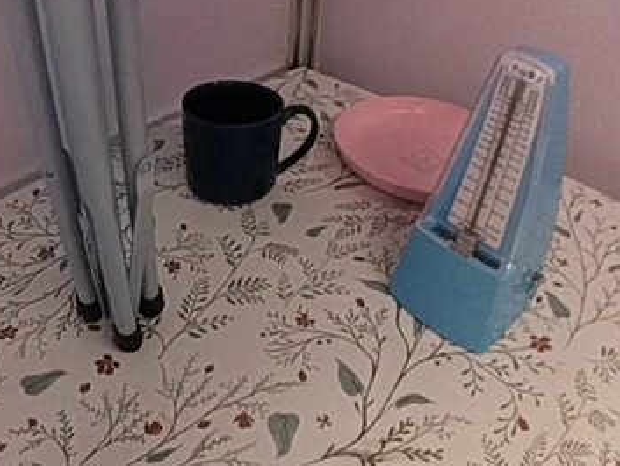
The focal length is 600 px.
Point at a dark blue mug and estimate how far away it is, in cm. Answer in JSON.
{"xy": [241, 178], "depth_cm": 51.7}
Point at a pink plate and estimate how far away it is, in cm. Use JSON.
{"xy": [394, 141], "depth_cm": 62.2}
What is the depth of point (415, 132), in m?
0.637
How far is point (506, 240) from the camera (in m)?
0.365
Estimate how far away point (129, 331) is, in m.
0.376
